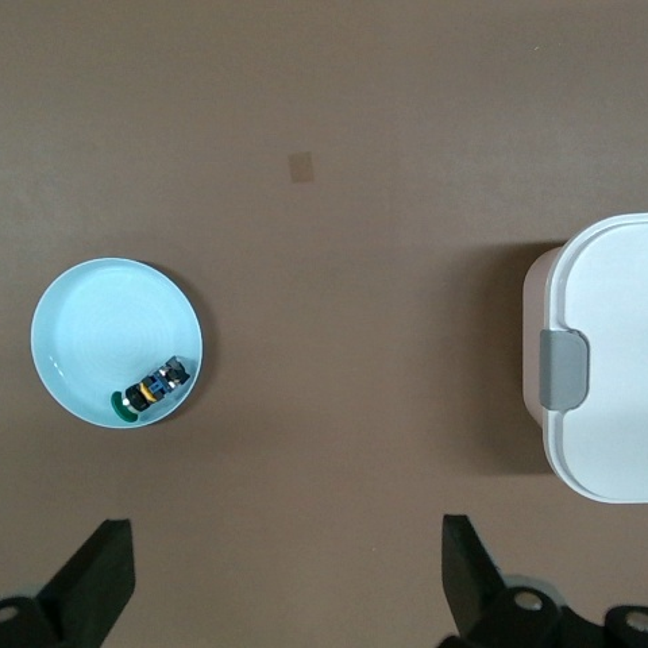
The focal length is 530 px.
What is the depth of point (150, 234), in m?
0.557
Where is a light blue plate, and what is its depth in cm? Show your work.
Pixel: (111, 320)
Edges: (31, 342), (201, 342)
Size in the image = 201 − 31 = 170 px
Physical size ≈ 18.3 cm
Depth = focal length × physical size / size in the image = 530 × 18.3 / 170 = 57.1 cm
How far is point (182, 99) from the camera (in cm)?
53.9
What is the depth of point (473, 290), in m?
0.559
